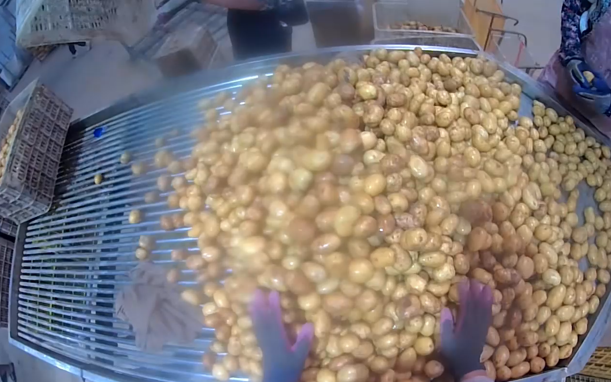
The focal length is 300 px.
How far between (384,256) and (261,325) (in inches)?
9.45

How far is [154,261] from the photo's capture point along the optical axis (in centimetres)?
68.0

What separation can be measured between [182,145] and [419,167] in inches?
24.86

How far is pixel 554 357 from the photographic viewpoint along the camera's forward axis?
38.5cm

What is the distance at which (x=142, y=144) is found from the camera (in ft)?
2.801

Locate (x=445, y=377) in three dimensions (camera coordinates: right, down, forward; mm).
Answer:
(268, 357, 441)

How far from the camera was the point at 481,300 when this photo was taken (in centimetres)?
44.5

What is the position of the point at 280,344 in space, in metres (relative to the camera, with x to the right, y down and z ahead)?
(-0.045, 0.244, 0.431)

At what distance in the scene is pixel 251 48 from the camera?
1130 mm

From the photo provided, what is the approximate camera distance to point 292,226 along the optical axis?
18.78 inches

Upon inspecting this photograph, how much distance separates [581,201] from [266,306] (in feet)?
2.839

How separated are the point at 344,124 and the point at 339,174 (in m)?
0.097

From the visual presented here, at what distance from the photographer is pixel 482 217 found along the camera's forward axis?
0.508 meters

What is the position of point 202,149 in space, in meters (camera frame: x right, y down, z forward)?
(-0.288, -0.121, 0.789)

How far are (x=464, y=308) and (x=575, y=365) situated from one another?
345 mm

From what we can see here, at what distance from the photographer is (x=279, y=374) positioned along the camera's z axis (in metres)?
0.411

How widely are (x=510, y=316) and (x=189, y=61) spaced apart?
2.035 metres

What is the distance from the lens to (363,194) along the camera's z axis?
0.493m
